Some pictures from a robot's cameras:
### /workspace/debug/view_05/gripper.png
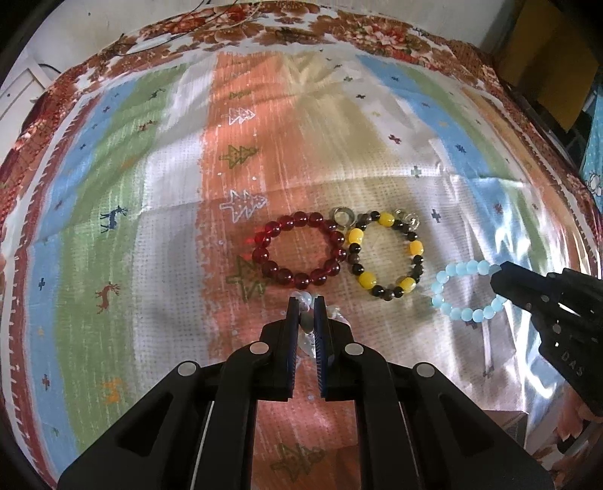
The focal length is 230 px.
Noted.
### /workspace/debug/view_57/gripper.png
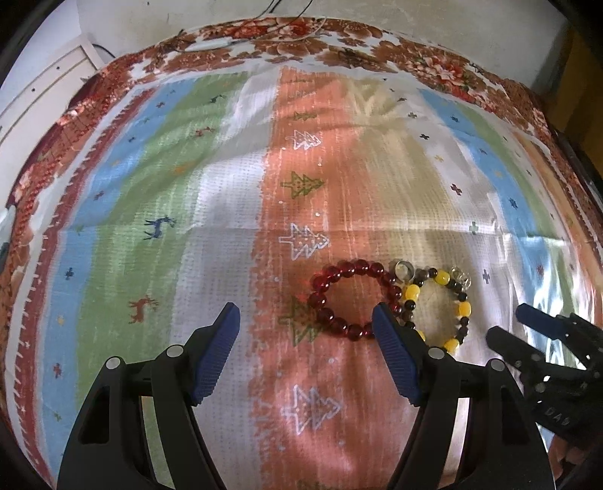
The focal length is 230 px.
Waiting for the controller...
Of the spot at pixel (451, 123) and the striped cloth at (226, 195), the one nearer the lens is the striped cloth at (226, 195).
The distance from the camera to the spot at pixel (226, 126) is 27.7 cm.
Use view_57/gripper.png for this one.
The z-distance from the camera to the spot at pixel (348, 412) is 13.7 cm.
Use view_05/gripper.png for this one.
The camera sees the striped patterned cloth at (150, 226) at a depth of 18.0 cm.
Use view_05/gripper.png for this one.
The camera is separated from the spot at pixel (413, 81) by 38.8 cm.
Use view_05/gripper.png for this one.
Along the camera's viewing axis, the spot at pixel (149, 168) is 20.3 cm out.
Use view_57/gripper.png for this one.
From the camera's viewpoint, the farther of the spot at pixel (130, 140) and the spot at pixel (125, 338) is the spot at pixel (130, 140).
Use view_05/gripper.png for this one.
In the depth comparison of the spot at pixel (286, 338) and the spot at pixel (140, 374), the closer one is the spot at pixel (286, 338).
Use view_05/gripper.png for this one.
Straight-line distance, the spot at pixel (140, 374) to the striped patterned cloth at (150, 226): 13.1 cm.
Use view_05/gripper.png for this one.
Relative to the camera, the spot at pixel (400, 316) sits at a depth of 17.4 cm.
